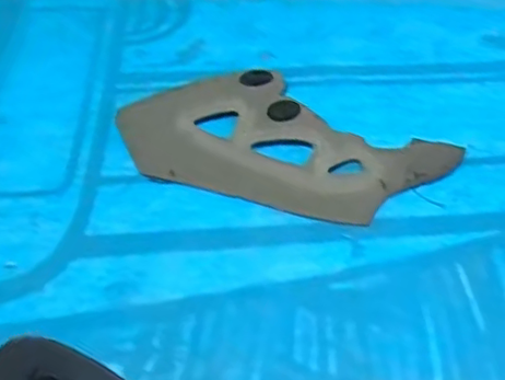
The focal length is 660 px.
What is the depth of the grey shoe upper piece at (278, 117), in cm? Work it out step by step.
Opposite edges: (128, 104), (435, 179)
Real size ≈ 20.2 cm
Size in pixels = √((435 − 128)² + (179 − 104)²) = 316 px
Depth = focal length × real size ÷ size in pixels = 660 × 20.2 ÷ 316 = 42.2 cm
